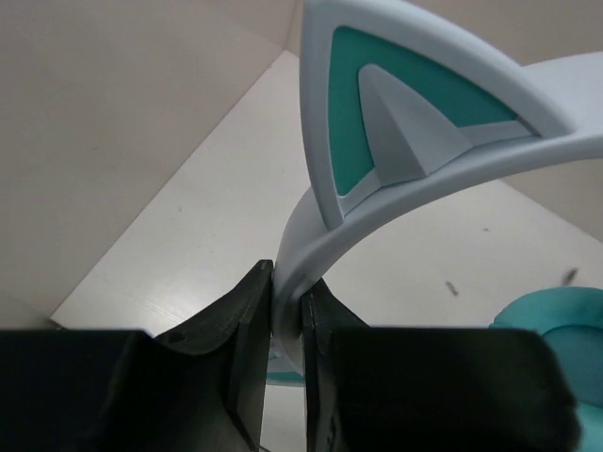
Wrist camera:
Tell me the distance from the viewpoint to point column 147, row 266. Roughly is fine.
Roughly 0.57 m.
Checking: how far is point column 420, row 56 from my camera right now? Roughly is fine.
Roughly 0.08 m.
The headband near column 310, row 235 is it farther from camera than the pointed cat ear near column 397, row 121? True or false?
True.
Would you say point column 195, row 69 lies more than 0.2 m from where the camera is? True or false?
True.
What depth does the camera see point column 125, row 69 at? Roughly is fine.
Roughly 0.36 m.
